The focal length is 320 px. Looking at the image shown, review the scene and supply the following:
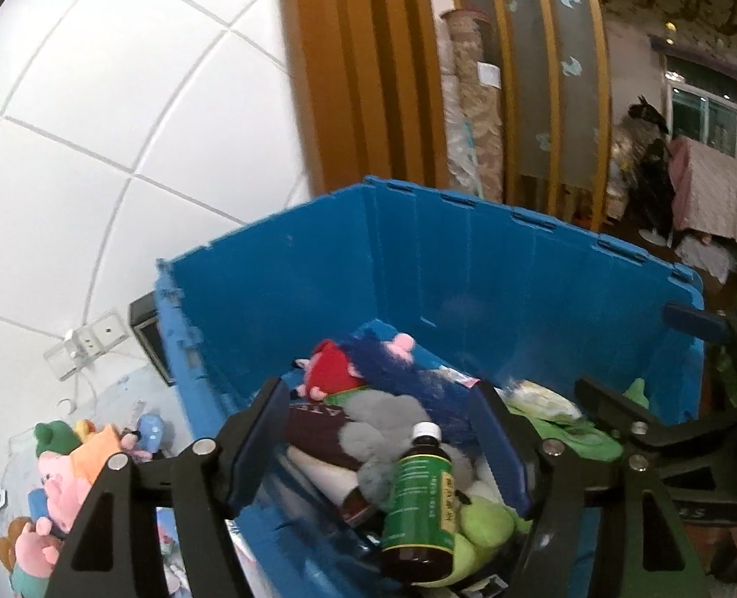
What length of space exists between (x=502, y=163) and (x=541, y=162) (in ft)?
0.71

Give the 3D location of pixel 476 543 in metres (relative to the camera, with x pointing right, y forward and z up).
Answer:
(0.084, 0.187, -0.194)

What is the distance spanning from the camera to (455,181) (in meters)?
1.03

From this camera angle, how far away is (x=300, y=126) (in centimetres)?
74.6

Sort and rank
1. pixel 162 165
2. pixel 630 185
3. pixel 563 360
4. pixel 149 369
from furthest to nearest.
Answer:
pixel 630 185 > pixel 149 369 > pixel 162 165 > pixel 563 360

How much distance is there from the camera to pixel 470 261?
17.58 inches

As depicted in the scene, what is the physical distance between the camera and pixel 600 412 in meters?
0.11

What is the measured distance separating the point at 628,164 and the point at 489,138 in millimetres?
2840

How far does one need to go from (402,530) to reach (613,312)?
1.054 feet

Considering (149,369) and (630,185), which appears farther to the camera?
(630,185)

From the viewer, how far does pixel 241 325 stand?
51.0 cm

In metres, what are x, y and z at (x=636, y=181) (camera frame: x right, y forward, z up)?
(2.923, 2.382, 1.300)

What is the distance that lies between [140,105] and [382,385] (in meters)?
0.75

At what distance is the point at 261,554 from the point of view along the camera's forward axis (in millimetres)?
102

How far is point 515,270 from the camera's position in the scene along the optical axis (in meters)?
0.39

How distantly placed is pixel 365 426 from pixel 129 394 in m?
0.64

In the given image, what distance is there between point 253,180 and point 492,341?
0.67 m

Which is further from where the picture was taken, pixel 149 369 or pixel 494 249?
pixel 149 369

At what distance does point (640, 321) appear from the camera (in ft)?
0.86

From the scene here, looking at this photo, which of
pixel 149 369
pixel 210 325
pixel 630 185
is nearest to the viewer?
pixel 210 325

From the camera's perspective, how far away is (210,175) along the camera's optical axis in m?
0.66

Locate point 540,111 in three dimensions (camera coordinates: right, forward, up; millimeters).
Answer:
(721, 1031, 796)

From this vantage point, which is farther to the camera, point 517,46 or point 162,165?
point 517,46
